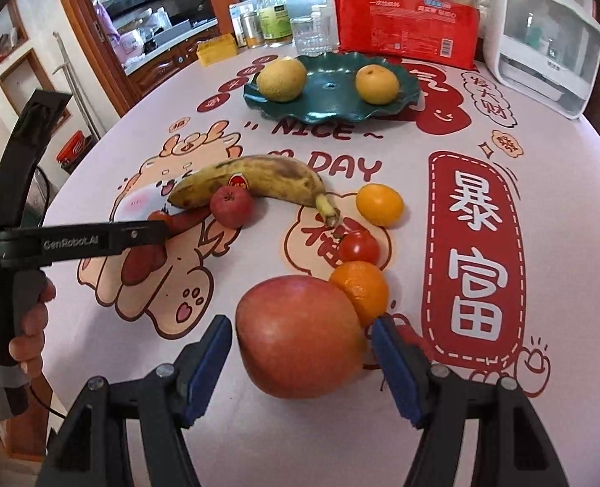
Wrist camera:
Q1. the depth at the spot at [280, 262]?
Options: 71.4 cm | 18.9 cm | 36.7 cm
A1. 18.9 cm

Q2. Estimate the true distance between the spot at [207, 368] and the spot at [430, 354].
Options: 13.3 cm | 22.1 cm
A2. 13.3 cm

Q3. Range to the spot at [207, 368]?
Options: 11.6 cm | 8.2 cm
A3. 8.2 cm

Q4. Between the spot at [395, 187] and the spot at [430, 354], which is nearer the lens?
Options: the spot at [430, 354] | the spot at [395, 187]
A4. the spot at [430, 354]

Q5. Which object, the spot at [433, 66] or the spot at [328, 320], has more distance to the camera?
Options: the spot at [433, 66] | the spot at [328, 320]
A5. the spot at [433, 66]

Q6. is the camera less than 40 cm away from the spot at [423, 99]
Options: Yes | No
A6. Yes

